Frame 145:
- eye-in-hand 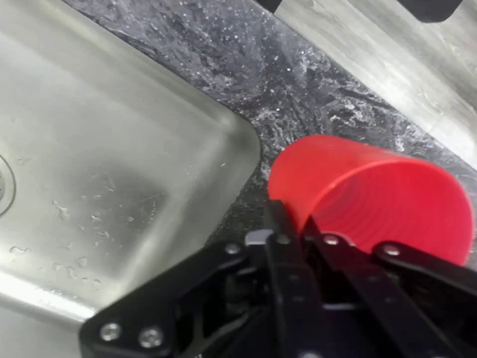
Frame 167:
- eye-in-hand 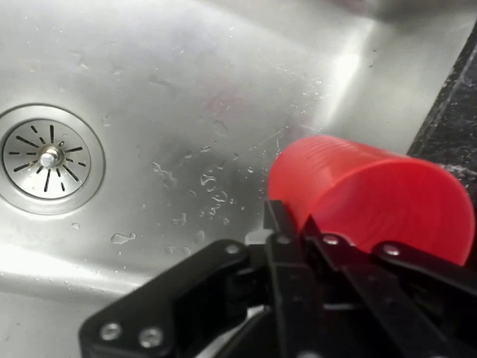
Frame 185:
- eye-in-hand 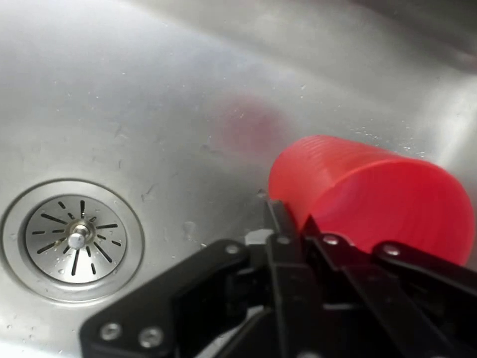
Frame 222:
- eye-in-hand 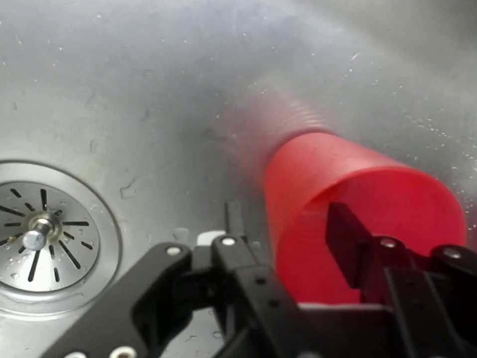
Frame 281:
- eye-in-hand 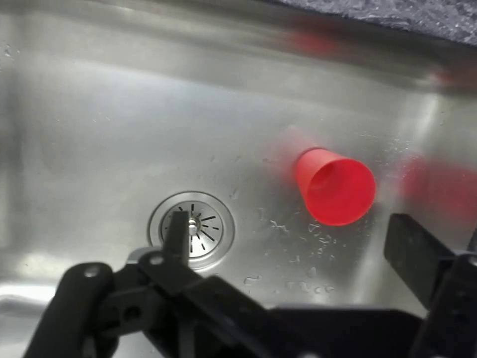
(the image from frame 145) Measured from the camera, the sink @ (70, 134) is 465 millimeters away.
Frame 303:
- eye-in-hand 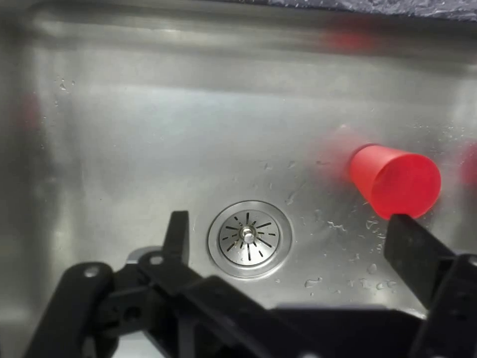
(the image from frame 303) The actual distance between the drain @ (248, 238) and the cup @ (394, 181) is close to 202 millimeters.
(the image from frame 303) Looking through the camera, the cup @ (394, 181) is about 419 millimeters away.
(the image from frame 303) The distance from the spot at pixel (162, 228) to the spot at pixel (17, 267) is 174 millimeters.
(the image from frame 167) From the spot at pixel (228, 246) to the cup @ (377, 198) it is 113 millimeters.
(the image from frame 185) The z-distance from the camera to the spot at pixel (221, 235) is 332 millimeters.
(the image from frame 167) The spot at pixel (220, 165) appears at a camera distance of 405 millimeters.
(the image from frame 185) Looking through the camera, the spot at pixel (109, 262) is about 324 millimeters away.
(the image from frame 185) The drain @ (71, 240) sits 312 millimeters from the camera.
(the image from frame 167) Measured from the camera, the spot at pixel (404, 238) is 185 millimeters away.
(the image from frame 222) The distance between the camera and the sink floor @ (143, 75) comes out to 205 millimeters.
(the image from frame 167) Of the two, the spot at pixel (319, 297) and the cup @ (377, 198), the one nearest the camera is the spot at pixel (319, 297).
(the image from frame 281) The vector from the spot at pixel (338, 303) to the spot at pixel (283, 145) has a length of 268 millimeters.
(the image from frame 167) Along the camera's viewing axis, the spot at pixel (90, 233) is 402 millimeters out.
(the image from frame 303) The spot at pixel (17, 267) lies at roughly 407 millimeters from the camera.
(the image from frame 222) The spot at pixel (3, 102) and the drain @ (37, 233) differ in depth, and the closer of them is the spot at pixel (3, 102).
